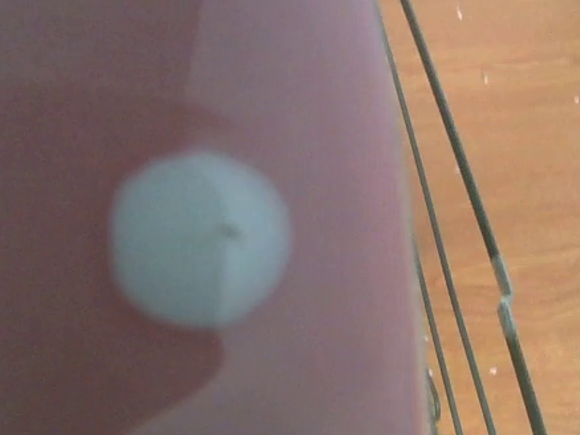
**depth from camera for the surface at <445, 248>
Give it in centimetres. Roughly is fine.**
Maybe 38 centimetres.

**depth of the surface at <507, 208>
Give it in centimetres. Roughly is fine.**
I'd estimate 39 centimetres.

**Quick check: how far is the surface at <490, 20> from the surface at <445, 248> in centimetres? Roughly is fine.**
Roughly 24 centimetres in a straight line.

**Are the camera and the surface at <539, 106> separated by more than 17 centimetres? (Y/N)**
Y

